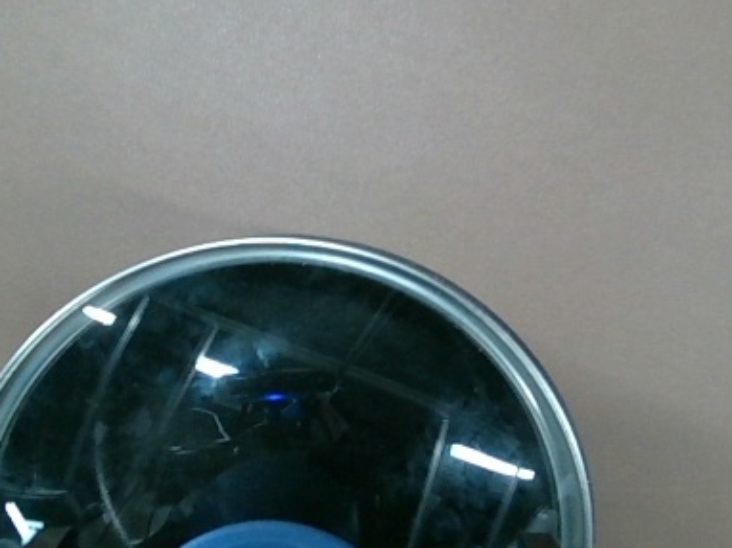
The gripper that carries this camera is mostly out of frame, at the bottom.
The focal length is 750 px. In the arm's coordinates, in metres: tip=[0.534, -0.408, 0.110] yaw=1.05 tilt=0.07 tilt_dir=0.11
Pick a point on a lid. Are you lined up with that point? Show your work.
Lid: pixel (322, 386)
Going straight down, the gripper lands at: (300, 545)
Error right in the image ≈ 0.006 m
Error up in the image ≈ 0.023 m
Image right, in the arm's axes = (cos(yaw), sin(yaw)) = (cos(1.05), sin(1.05)) = (0.498, 0.867)
Image up, in the arm's axes = (-sin(yaw), cos(yaw)) = (-0.867, 0.498)
Move = error right * image right + error up * image up = 0.006 * (0.498, 0.867) + 0.023 * (-0.867, 0.498) = (-0.017, 0.017) m
Target = tip + move = (0.534, -0.408) + (-0.017, 0.017) = (0.517, -0.391) m
Distance to move = sqrt((-0.017)^2 + 0.017^2) = 0.024 m
Lined up (within 0.02 m)? 0.024 >= 0.02, so no
